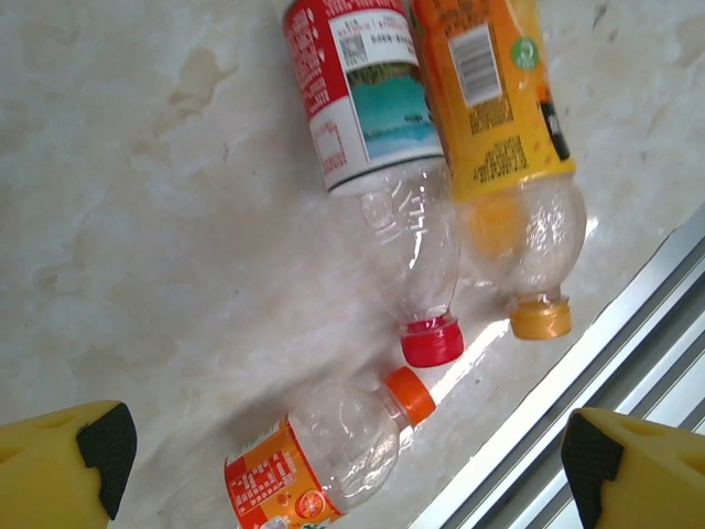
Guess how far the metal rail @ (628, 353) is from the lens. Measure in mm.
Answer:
269 millimeters
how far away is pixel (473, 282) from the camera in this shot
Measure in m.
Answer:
0.263 meters
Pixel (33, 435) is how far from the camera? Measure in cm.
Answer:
7.3 centimeters
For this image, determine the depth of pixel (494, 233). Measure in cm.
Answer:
21.6 centimeters
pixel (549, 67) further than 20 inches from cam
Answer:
no
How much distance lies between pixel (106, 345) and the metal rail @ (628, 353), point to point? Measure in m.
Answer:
0.320 meters
